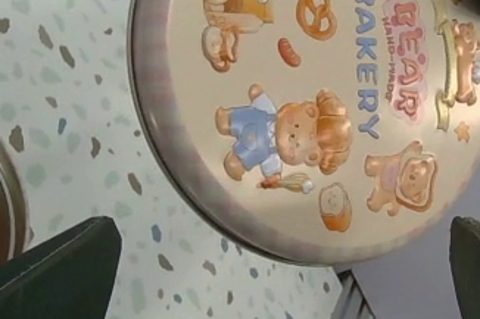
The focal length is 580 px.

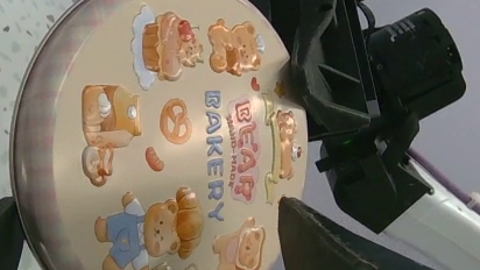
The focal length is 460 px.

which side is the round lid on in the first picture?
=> right
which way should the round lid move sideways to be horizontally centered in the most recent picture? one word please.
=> right
